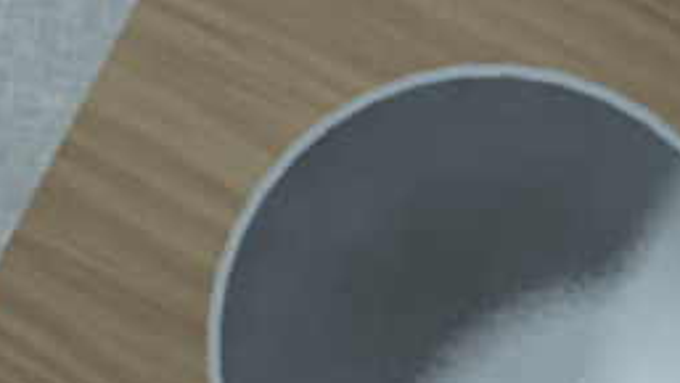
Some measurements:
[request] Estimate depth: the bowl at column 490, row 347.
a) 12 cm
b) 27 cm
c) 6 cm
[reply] b
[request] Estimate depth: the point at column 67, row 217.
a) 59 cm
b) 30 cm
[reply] b
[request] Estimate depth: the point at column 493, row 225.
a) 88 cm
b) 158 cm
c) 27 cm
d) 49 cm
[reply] c
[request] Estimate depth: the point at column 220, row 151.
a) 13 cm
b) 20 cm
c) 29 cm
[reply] c
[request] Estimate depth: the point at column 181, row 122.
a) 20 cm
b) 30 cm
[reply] b
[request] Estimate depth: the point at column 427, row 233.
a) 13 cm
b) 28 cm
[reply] b
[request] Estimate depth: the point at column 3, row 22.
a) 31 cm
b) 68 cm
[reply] a
